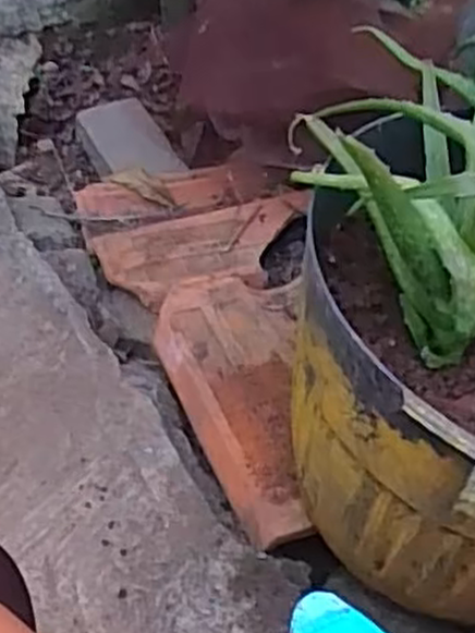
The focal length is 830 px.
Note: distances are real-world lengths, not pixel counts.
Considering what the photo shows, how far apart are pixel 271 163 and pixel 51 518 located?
0.585 metres

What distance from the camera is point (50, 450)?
0.822 m

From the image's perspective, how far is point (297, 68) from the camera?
1045 mm

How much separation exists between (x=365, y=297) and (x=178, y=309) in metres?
0.320

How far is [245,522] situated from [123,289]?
34.9 centimetres

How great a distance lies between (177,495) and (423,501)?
0.307 m

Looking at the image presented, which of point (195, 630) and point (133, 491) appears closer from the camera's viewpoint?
point (195, 630)

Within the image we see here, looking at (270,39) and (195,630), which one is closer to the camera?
(195,630)

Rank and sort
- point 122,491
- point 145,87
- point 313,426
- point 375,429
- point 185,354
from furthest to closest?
1. point 145,87
2. point 185,354
3. point 122,491
4. point 313,426
5. point 375,429

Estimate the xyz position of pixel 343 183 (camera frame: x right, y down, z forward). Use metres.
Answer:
(0.073, -0.093, 0.602)

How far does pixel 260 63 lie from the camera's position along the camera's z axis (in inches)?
42.91

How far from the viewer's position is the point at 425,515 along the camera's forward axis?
557 mm

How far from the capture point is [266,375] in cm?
87.3

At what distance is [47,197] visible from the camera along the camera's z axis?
1.178 m

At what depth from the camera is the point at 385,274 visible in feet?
2.185

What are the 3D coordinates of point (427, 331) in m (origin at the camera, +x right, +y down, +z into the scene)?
(0.141, 0.012, 0.645)

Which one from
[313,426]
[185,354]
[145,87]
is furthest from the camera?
[145,87]

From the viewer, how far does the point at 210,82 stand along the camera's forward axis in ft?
3.987

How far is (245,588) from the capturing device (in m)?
0.733

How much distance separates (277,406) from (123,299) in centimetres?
26.7

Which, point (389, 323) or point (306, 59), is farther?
point (306, 59)

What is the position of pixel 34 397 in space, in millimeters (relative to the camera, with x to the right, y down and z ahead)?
(-216, 86, 864)

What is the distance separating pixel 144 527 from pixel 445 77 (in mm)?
483
